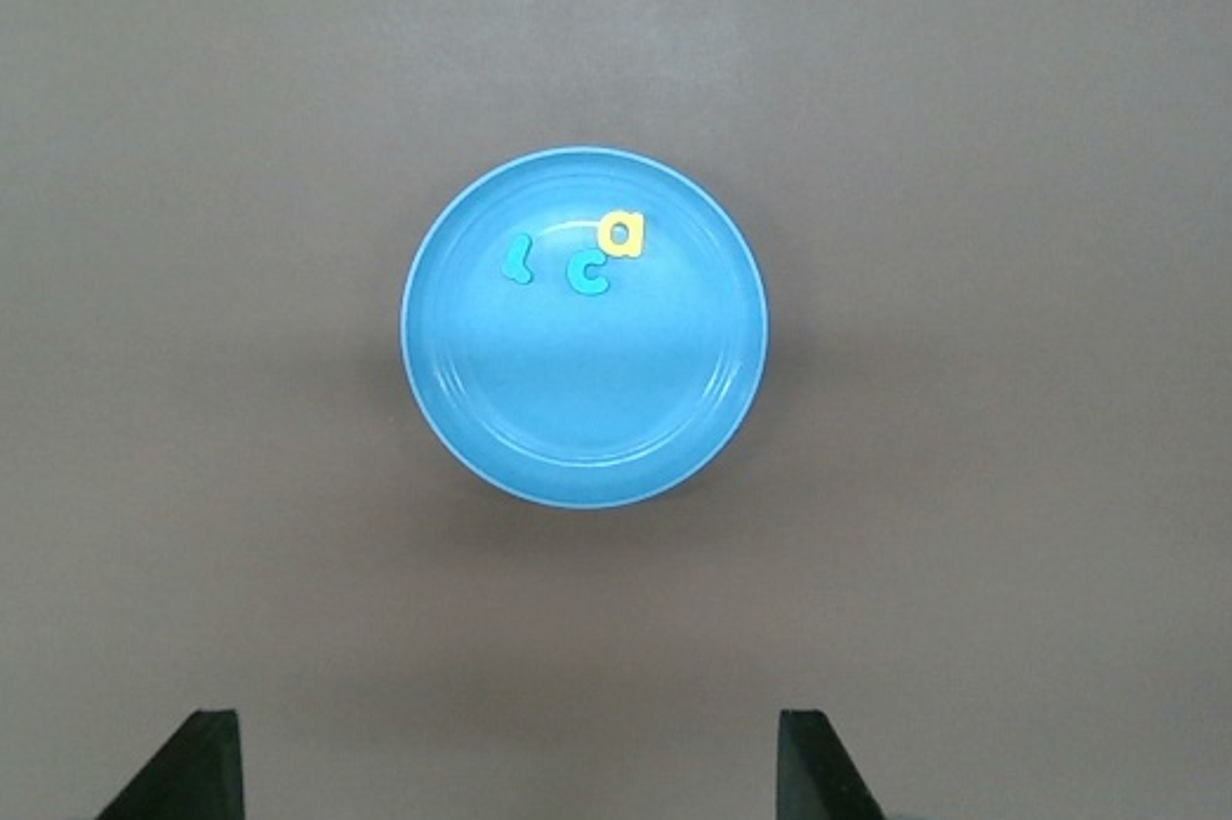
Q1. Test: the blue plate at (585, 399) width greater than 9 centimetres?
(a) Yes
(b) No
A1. a

